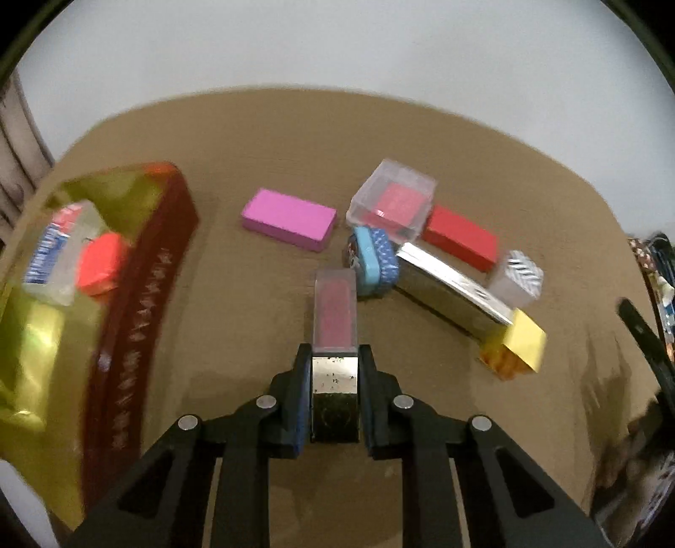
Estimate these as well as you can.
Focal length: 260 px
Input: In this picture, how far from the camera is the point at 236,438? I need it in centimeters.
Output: 6.1 cm.
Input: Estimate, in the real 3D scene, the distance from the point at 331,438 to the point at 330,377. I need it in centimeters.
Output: 2.6 cm.
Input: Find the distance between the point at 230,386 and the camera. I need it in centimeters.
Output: 13.4 cm.
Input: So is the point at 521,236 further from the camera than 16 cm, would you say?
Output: Yes.
